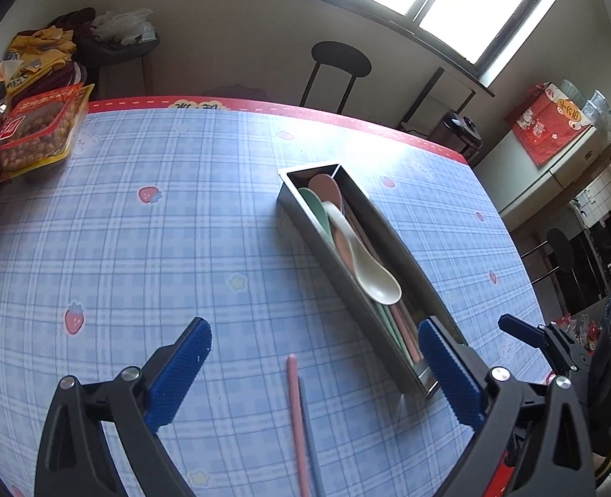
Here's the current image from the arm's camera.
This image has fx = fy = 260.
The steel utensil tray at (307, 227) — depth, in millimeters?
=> 278 mm
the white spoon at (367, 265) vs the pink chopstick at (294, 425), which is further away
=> the white spoon
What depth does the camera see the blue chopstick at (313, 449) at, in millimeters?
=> 182 mm
